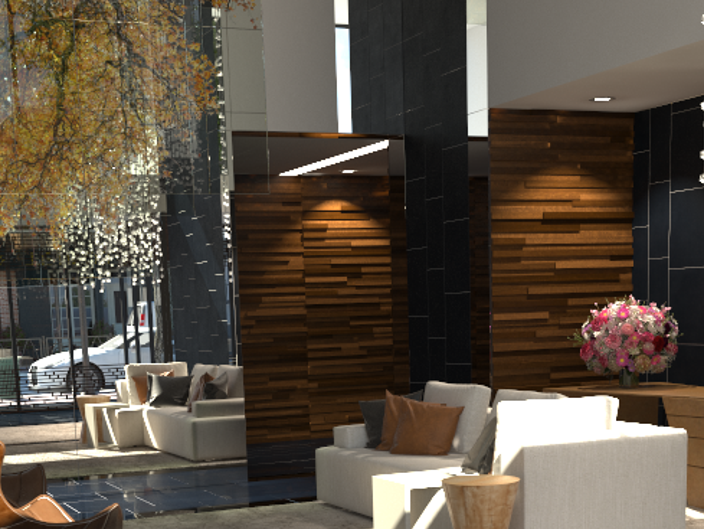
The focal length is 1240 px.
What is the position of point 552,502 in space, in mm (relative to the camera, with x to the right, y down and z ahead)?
(1032, 1205, 6308)

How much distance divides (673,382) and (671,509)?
3130mm

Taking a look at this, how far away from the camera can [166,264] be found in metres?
9.99

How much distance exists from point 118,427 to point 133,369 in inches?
18.4

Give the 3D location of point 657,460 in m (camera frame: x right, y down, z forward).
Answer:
(1.63, 1.03, 6.58)

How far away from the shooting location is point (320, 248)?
1373 cm

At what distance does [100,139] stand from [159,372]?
1975 millimetres

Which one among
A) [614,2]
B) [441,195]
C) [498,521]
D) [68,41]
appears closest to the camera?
[498,521]

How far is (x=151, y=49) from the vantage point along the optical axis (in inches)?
358

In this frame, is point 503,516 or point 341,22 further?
point 341,22

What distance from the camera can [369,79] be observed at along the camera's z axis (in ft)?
35.4

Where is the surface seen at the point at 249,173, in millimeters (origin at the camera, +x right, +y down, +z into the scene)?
(-742, -629, 9332)

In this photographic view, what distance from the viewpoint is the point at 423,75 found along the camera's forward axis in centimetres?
1059

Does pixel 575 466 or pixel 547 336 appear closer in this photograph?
pixel 575 466

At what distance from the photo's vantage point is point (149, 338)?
32.5 ft

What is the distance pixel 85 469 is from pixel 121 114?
2704 millimetres

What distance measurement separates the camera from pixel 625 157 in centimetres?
1014

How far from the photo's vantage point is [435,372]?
34.1 ft

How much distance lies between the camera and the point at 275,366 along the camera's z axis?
13.4 metres

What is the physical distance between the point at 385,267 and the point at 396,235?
2.98 meters

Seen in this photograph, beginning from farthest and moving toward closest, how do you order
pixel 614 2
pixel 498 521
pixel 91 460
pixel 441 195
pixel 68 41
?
pixel 441 195 → pixel 91 460 → pixel 68 41 → pixel 614 2 → pixel 498 521

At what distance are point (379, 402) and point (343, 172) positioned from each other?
5.33 meters

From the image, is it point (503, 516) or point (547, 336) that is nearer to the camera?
point (503, 516)
